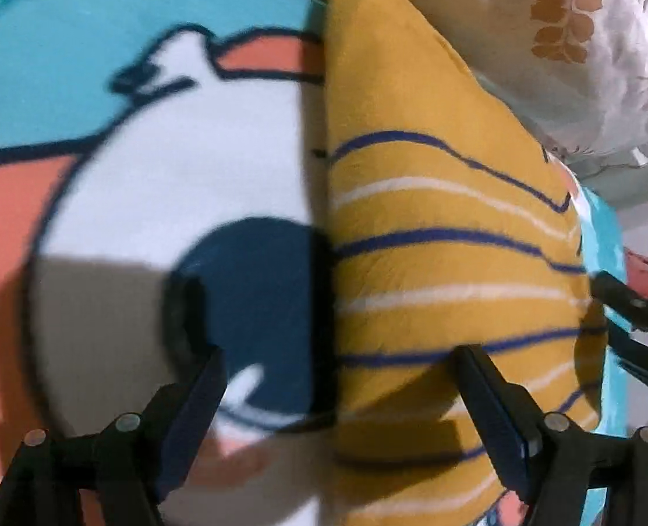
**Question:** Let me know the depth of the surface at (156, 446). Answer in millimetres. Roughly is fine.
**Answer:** approximately 65 mm

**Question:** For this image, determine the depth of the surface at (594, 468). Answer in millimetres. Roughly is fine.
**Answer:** approximately 52 mm

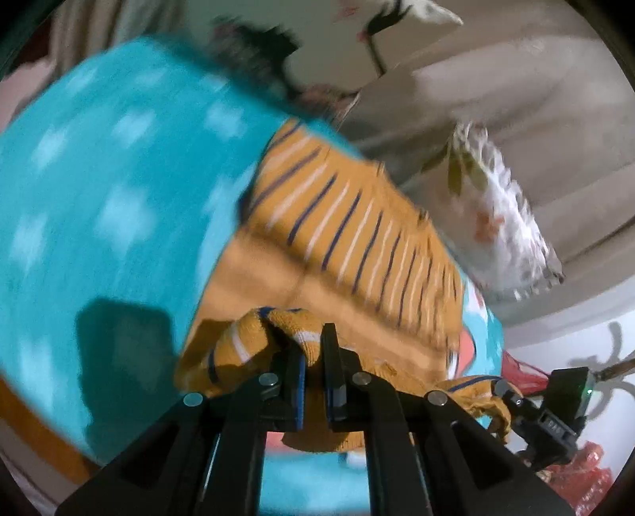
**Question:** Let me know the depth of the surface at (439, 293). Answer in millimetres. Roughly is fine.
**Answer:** approximately 369 mm

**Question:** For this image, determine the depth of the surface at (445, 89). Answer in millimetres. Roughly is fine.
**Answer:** approximately 263 mm

